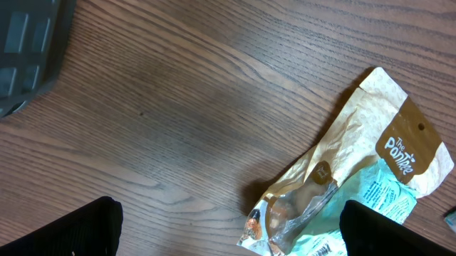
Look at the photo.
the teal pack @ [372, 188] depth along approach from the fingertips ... 9 cm.
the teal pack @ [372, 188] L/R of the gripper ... Right.
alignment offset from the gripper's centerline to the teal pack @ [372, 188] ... Right by 13 cm, down by 6 cm.
